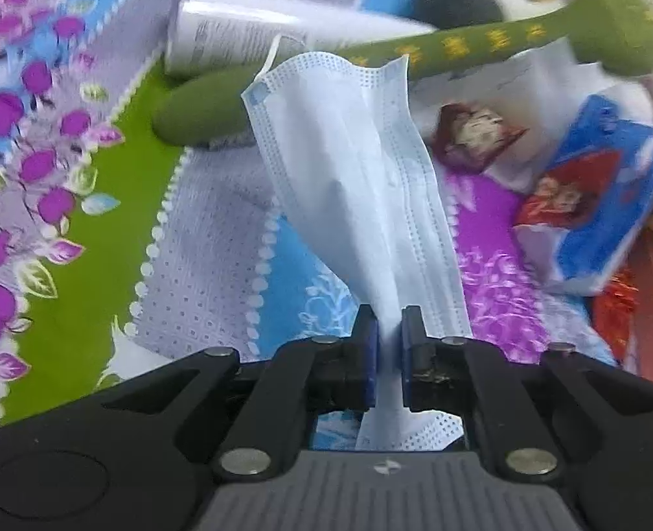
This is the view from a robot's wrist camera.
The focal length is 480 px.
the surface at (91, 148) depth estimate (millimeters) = 226
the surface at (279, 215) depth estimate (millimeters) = 269
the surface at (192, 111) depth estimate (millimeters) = 253
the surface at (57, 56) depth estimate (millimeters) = 226
